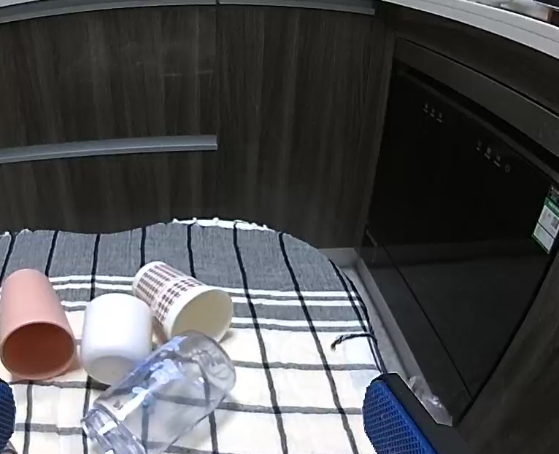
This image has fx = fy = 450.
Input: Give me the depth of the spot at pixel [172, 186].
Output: The spot at pixel [172, 186] appears at a camera distance of 108.1 cm.
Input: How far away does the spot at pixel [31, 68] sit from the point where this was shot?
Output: In this image, the depth of the spot at pixel [31, 68] is roughly 84.0 cm.
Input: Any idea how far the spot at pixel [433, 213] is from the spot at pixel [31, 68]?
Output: From the spot at pixel [433, 213] to the spot at pixel [31, 68] it is 91.1 cm.
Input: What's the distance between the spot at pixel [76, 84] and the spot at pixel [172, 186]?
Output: Going straight from the spot at pixel [76, 84] to the spot at pixel [172, 186] covers 34.5 cm.
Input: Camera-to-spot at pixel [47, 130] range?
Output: By my estimate, the spot at pixel [47, 130] is 92.7 cm from the camera.
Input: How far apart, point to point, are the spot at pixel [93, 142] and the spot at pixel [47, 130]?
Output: The vector from the spot at pixel [93, 142] to the spot at pixel [47, 130] has a length of 11.4 cm.
